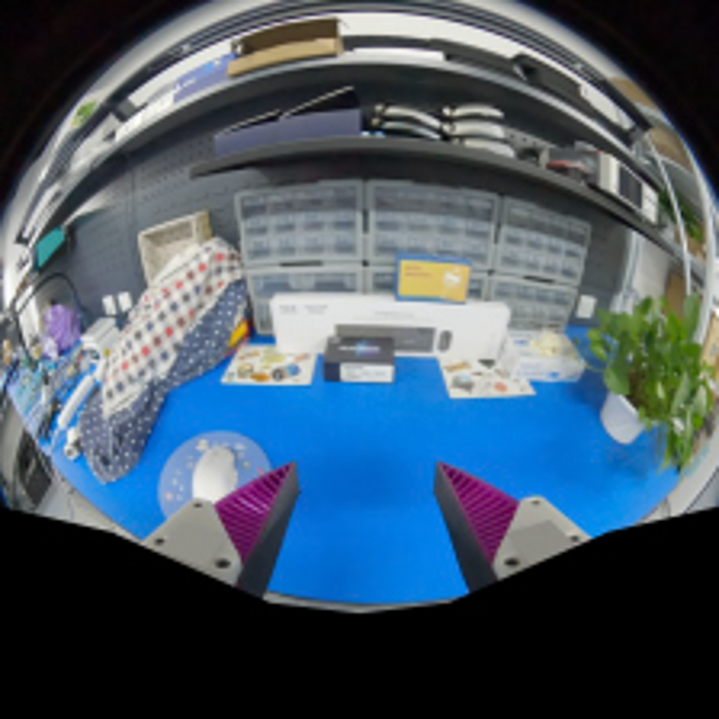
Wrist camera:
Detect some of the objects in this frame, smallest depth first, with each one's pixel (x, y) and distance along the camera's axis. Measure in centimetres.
1. round mouse pad: [174, 489]; 34.8 cm
2. white computer mouse: [216, 476]; 37.1 cm
3. clear plastic drawer cabinet: [537, 242]; 51.3 cm
4. clear plastic drawer cabinet: [402, 216]; 51.8 cm
5. checkered cloth: [178, 300]; 52.0 cm
6. cardboard box: [422, 277]; 52.9 cm
7. cardboard box: [518, 357]; 54.0 cm
8. clear plastic drawer cabinet: [322, 223]; 54.0 cm
9. small black box: [348, 357]; 55.9 cm
10. sticker sheet: [463, 380]; 57.6 cm
11. cardboard box: [303, 322]; 60.7 cm
12. clear plastic drawer cabinet: [534, 306]; 61.3 cm
13. clear plastic drawer cabinet: [268, 284]; 62.5 cm
14. sticker sheet: [258, 364]; 62.6 cm

